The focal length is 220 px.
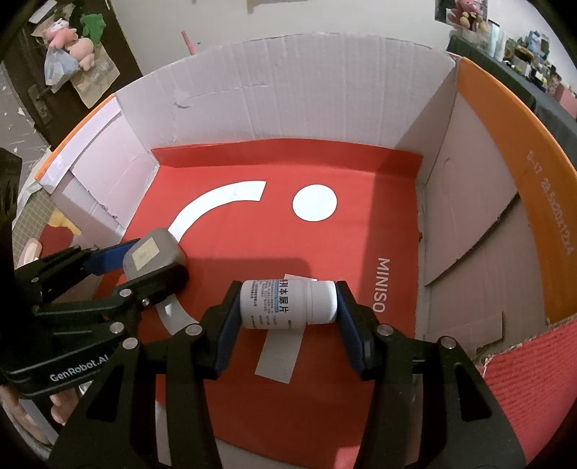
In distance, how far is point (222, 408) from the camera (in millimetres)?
95

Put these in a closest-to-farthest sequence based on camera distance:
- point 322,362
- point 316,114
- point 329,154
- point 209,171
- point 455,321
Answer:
point 455,321
point 322,362
point 316,114
point 329,154
point 209,171

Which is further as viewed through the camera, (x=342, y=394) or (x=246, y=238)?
(x=246, y=238)

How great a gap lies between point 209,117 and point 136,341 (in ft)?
0.540

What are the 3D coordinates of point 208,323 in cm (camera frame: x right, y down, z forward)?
(-3.1, 3.7, 7.9)

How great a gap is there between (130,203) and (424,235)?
264mm

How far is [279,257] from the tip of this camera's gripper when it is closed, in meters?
0.025

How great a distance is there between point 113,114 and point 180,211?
0.125 m

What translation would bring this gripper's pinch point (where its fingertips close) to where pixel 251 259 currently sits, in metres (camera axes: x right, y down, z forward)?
(-0.024, -0.017, 0.017)

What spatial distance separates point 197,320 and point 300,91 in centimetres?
16.2

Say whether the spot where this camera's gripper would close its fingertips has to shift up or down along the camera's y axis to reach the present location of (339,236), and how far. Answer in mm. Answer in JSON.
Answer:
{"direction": "up", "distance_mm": 33}

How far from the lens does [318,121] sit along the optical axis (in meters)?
0.140

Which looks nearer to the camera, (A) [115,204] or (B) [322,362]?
(B) [322,362]

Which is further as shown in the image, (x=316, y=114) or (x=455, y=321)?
(x=316, y=114)

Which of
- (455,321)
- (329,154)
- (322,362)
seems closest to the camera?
(455,321)

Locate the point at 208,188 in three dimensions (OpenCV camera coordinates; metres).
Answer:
(-0.070, -0.038, 0.187)

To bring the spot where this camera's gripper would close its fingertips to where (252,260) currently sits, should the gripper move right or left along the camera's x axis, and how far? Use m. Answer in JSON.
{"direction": "left", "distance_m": 0.024}

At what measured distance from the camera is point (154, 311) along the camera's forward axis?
0.134 m

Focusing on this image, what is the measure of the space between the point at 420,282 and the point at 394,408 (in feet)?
0.312

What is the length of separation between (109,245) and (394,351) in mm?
242

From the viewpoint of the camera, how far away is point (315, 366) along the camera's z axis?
4.08 inches

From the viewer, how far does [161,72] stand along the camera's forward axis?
12.2cm

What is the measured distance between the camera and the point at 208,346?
68 millimetres

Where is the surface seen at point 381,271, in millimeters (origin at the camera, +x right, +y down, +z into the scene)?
(57, 24, 126)

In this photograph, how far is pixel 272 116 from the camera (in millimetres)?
146

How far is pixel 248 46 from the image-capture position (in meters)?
0.103

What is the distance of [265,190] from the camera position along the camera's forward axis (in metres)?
0.174
